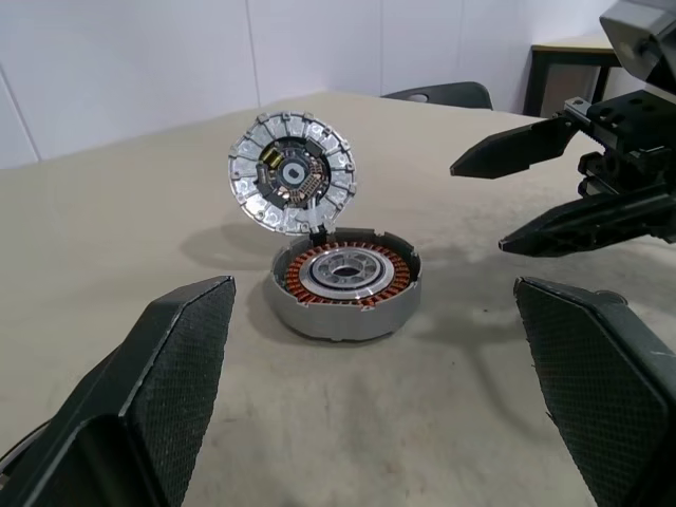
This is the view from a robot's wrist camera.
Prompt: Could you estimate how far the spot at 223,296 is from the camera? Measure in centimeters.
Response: approx. 9.7 centimeters

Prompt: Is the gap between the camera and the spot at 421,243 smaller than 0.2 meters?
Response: no

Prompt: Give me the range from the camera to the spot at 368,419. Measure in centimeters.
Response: approx. 18.6 centimeters

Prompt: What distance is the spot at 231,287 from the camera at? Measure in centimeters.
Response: approx. 10.4 centimeters

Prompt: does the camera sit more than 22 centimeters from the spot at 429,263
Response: yes

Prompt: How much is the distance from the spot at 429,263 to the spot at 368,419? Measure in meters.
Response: approx. 0.136 meters

